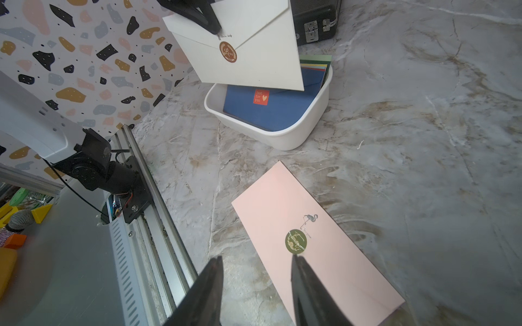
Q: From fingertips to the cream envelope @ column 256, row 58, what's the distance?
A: About 242 mm.
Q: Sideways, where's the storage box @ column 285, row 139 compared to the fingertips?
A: 41 mm to the right.
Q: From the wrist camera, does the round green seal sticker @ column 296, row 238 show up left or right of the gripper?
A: Right.
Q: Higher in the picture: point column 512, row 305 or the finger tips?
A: The finger tips.
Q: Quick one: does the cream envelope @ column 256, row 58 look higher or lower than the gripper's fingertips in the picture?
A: Higher.
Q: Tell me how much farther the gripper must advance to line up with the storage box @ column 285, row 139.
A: About 205 mm.
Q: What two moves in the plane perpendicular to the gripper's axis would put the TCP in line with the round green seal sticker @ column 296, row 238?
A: 52 mm to the right, 111 mm down.
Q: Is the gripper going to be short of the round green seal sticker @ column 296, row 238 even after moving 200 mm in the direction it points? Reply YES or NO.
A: NO.
